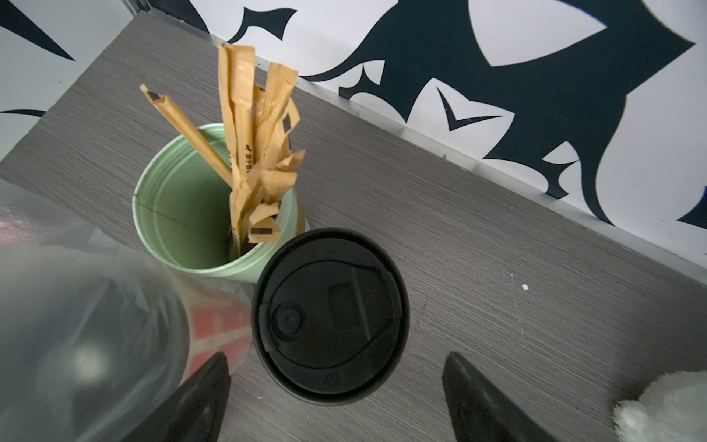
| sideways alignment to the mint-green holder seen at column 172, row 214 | Left 5.4 inches |
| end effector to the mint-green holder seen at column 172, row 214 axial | 4.6 inches |
